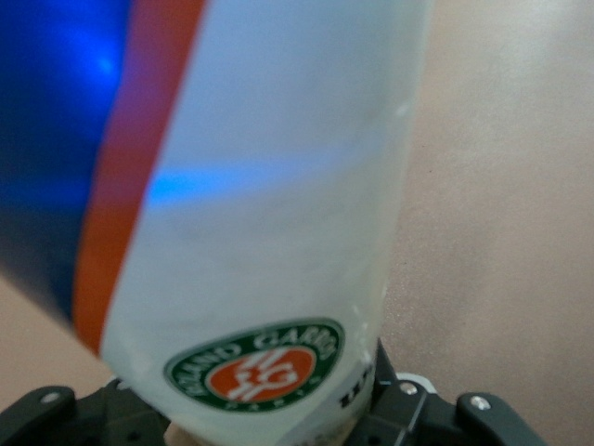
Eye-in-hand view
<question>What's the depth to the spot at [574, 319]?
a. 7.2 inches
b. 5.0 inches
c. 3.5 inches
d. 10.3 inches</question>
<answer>a. 7.2 inches</answer>
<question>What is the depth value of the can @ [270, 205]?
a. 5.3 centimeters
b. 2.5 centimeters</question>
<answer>a. 5.3 centimeters</answer>
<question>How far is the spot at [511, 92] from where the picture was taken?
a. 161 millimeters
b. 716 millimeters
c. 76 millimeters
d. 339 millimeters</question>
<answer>d. 339 millimeters</answer>
